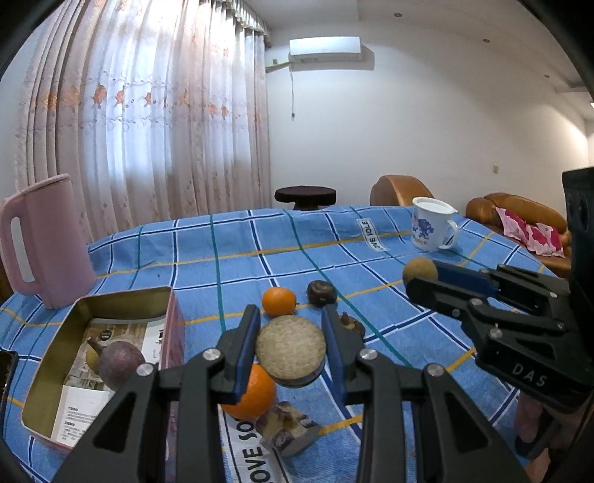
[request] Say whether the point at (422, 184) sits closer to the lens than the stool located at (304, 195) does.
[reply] yes
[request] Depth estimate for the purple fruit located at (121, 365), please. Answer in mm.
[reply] 129 millimeters
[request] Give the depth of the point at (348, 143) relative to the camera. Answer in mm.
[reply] 2275 millimeters
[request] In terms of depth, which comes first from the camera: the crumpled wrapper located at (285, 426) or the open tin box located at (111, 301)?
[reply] the crumpled wrapper
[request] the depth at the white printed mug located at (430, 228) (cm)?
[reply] 39.7 centimeters
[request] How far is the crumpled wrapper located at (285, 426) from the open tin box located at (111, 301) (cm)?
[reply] 24.8 centimeters
